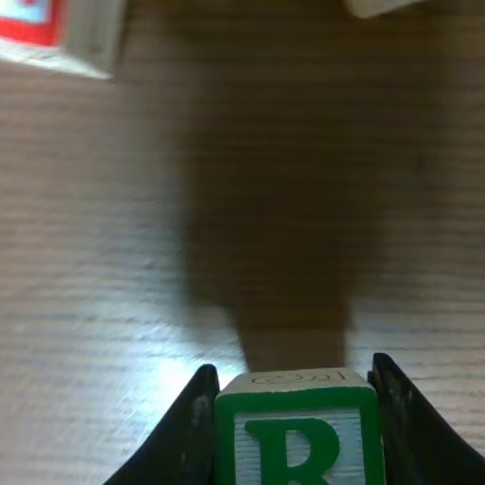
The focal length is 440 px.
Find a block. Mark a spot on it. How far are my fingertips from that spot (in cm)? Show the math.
Where the fingertips would meet: pixel (283, 401), depth ≈ 9.5 cm
Block: pixel (298, 431), depth ≈ 7.5 cm
Ahead = object depth − fingertip depth = 7.5 − 9.5 = -2.0 cm
Right of the fingertips ≈ 0.3 cm
Down from the fingertips ≈ -0.2 cm
Total distance = √(ahead² + right² + down²) = √((-2.0)² + 0.3² + (-0.2)²) = 2.0 cm
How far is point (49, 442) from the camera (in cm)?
12.7
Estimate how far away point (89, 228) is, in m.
0.12
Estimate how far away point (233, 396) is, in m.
0.08
